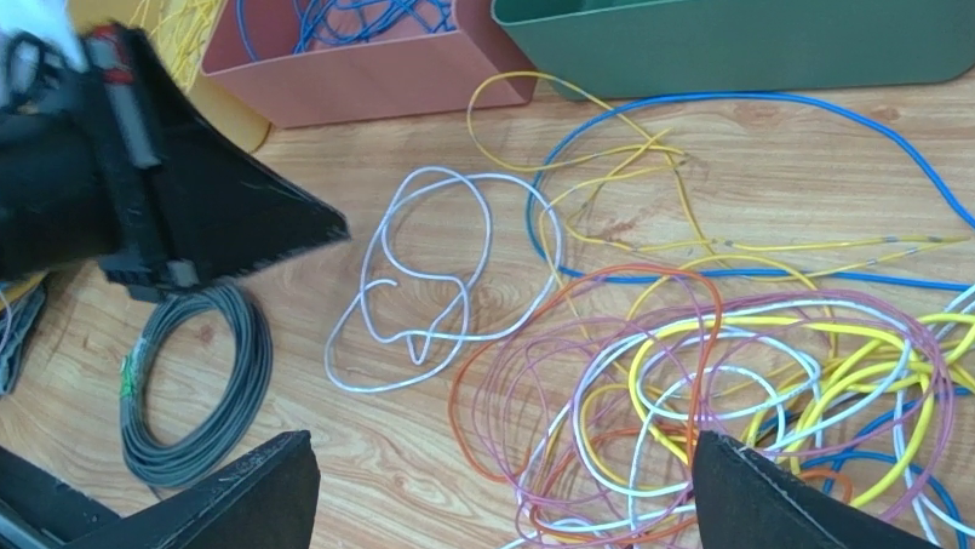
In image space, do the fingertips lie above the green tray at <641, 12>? no
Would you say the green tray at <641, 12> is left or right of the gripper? right
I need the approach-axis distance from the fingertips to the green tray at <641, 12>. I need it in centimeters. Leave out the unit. 20.3
